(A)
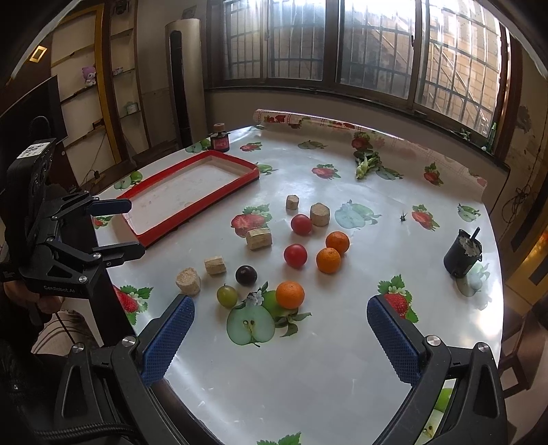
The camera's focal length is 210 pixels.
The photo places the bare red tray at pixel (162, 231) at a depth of 0.325 meters.
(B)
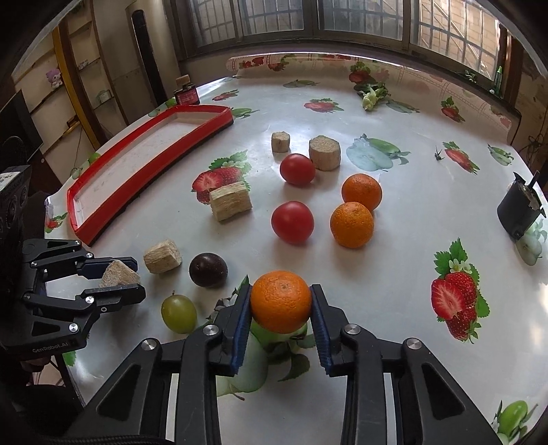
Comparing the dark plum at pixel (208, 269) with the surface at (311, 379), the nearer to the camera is the surface at (311, 379).
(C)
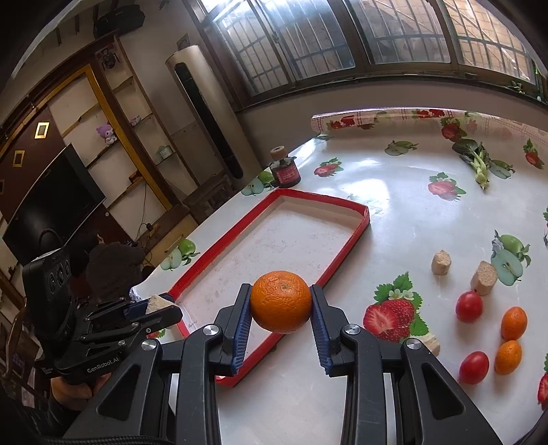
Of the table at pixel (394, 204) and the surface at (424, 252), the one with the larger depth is the table at pixel (394, 204).
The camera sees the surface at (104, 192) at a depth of 1.479 meters.
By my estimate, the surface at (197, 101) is 1.524 meters from the camera.
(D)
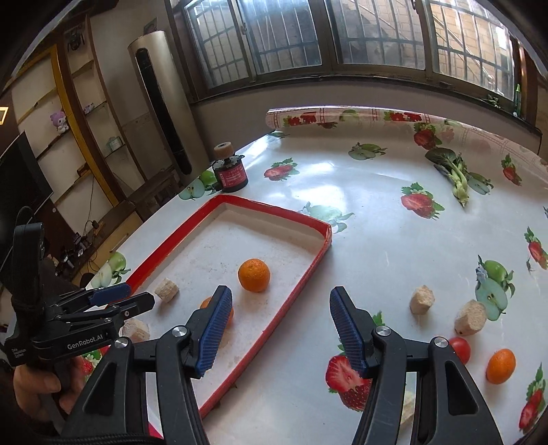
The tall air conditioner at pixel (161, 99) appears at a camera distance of 1.294 meters.
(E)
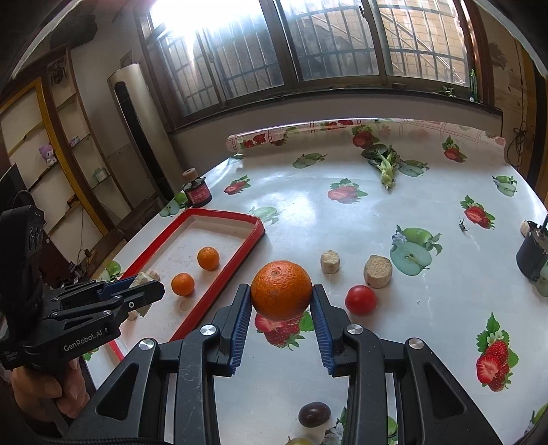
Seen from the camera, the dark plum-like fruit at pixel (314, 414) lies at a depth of 0.125 meters.
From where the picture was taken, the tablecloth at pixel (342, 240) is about 0.293 meters away.
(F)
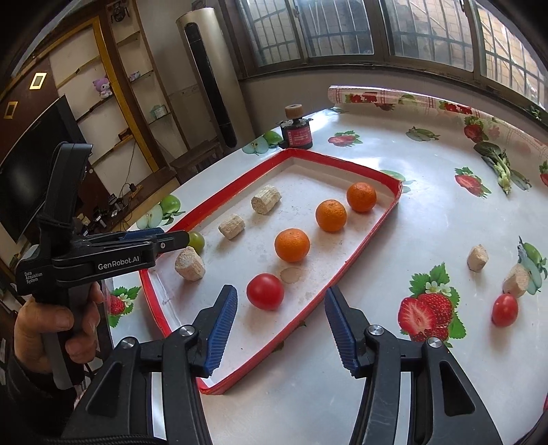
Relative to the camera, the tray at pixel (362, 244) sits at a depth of 0.177 meters.
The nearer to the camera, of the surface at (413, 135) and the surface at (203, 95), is the surface at (413, 135).
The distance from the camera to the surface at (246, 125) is 1.846 meters.
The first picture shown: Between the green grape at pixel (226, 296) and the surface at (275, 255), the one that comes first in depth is the green grape at pixel (226, 296).
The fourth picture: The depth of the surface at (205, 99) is 1.586 meters.
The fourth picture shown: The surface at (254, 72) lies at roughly 1.291 meters from the camera.
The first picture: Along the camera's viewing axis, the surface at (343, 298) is 0.260 meters out.
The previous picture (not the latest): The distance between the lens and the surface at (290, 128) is 0.522 meters.
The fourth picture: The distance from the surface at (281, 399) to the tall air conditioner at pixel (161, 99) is 1.998 meters.
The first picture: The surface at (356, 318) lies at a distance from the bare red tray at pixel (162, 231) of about 0.331 meters.
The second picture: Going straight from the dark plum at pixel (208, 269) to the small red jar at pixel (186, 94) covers 0.481 meters.
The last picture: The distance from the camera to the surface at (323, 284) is 0.192 meters.
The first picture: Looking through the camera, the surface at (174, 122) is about 1.772 meters away.
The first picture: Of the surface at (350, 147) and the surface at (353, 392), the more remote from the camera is the surface at (350, 147).
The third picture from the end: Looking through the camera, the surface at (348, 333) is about 0.083 meters away.
